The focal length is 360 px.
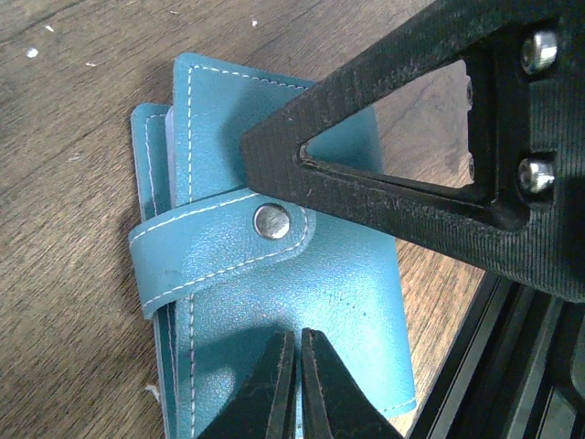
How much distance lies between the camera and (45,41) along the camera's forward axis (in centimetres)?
9.8

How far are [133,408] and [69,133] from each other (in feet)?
0.248

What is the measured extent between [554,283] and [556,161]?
0.073 feet

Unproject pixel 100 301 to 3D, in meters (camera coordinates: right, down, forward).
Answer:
(-0.052, 0.021, 0.094)

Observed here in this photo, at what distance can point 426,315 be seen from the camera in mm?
143

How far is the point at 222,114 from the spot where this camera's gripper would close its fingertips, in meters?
0.067

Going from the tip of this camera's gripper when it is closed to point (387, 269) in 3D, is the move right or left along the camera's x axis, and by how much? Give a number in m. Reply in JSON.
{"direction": "right", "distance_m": 0.027}

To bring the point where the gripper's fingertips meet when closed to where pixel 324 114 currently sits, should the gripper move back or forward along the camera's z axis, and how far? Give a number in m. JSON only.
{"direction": "back", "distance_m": 0.017}

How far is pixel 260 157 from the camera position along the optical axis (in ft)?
0.287

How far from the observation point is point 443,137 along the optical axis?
0.164 metres

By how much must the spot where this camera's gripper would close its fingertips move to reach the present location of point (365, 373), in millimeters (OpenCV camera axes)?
(19, 8, 7)

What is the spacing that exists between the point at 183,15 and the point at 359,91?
3.12 inches

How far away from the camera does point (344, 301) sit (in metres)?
0.103

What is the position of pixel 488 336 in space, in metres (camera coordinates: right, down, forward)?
(0.086, 0.051, 0.159)

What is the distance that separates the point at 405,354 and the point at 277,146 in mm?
74

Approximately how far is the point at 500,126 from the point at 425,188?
23 millimetres

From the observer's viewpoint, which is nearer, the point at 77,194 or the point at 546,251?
the point at 546,251

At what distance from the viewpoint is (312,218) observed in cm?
9.6

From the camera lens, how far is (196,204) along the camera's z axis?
90 millimetres

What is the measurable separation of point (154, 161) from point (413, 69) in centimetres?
7.1

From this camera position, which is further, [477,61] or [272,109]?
[272,109]

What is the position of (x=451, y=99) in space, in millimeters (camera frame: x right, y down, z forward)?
(74, -59, 171)

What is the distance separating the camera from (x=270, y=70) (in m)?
0.129

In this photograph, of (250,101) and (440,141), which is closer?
(250,101)

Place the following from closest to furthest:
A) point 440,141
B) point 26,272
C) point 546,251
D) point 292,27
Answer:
1. point 546,251
2. point 26,272
3. point 292,27
4. point 440,141

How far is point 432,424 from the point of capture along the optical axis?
0.137m

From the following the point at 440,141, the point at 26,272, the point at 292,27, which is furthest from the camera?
the point at 440,141
